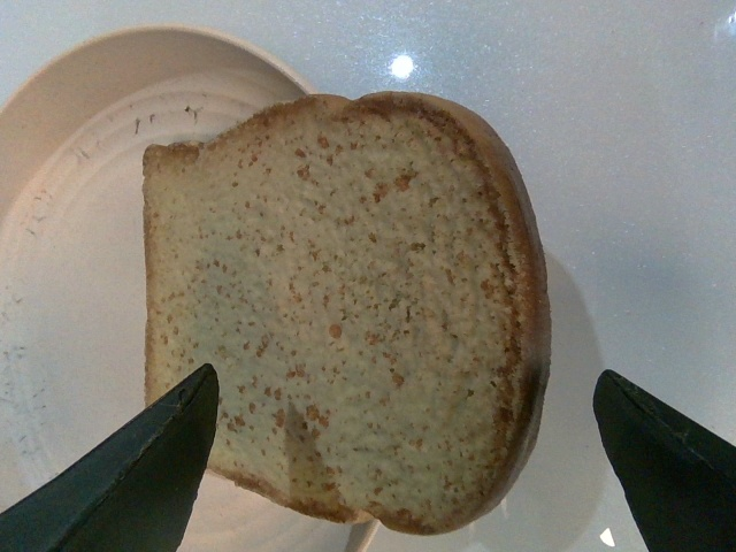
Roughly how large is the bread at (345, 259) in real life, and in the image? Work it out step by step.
True span ≈ 10.3 cm
Edge pixels: (344, 99), (349, 521)
Span in the image = √((349 - 344)² + (521 - 99)²) = 422 px
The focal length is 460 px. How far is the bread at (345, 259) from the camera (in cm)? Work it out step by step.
Depth = focal length × true span / span in the image = 460 × 10.3 / 422 = 11.2 cm
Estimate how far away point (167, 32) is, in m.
0.16
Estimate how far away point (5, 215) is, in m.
0.20
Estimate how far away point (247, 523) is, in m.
0.17
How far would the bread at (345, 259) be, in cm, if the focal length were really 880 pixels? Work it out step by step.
Depth = focal length × true span / span in the image = 880 × 10.3 / 422 = 21.5 cm
